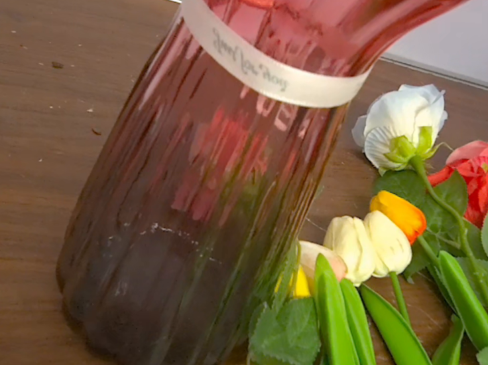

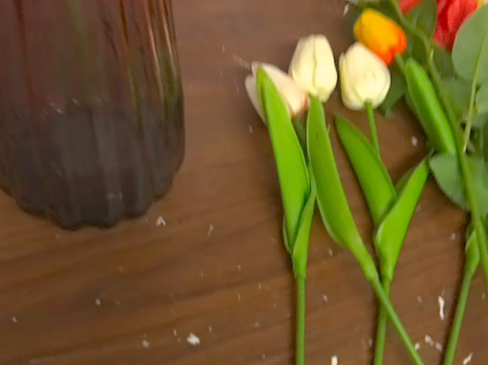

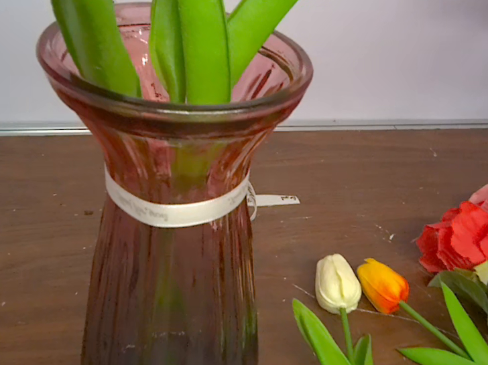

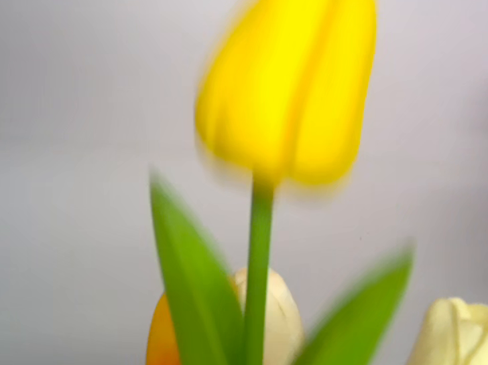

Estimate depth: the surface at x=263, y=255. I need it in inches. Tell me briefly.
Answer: About 4.3 inches from the camera.
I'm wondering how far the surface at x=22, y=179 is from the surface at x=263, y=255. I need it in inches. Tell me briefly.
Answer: Around 13.9 inches, point to point.
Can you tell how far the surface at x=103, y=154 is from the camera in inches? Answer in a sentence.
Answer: The depth is 15.9 inches.
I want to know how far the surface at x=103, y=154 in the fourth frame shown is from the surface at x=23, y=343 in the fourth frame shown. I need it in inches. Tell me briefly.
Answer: Roughly 7.8 inches.
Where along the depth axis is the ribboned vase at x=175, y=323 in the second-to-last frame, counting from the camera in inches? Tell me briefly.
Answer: Somewhere near 8.1 inches.
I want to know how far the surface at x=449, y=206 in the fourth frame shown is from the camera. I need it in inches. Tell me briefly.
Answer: Maybe 18.6 inches.
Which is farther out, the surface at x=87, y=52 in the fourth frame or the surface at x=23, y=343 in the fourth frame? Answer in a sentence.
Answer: The surface at x=23, y=343 in the fourth frame is the farther one.
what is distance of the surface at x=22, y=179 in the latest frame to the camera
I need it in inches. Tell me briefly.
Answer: Around 15.8 inches.
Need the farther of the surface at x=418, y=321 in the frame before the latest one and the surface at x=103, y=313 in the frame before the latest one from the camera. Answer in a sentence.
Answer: That would be the surface at x=418, y=321 in the frame before the latest one.
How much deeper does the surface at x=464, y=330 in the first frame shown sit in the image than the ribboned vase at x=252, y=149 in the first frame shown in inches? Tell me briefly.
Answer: 7.1 inches, approximately.
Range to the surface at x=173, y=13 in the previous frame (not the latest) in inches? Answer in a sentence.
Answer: It's 6.8 inches away.
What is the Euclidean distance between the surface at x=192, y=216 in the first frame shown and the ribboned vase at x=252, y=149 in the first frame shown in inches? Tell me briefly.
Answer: 1.3 inches
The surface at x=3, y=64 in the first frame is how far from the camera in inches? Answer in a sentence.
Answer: The camera is 12.4 inches from the surface at x=3, y=64 in the first frame.
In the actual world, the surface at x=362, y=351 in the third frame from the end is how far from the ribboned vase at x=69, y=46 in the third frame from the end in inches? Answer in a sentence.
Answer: My estimate is 8.3 inches.
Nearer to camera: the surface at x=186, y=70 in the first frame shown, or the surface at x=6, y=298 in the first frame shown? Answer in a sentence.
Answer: Pretty sure it's the surface at x=186, y=70 in the first frame shown.
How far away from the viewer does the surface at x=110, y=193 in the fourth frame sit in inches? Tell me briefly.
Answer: 16.4 inches.
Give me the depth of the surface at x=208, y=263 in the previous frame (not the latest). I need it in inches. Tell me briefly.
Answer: Around 7.8 inches.
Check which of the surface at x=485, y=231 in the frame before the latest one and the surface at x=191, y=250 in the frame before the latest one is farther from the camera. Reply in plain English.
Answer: the surface at x=485, y=231 in the frame before the latest one
